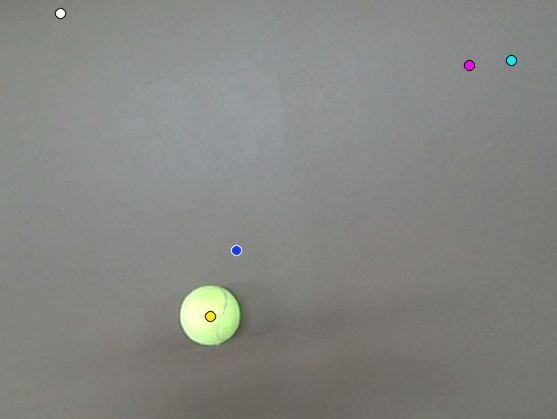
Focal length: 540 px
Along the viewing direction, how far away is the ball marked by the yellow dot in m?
0.570
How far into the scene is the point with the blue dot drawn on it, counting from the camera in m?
0.625
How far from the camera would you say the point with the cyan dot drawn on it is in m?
0.630
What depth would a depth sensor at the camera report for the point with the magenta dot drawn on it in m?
0.629
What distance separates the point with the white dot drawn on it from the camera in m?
0.612
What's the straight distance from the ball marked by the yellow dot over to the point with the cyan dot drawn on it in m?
0.435
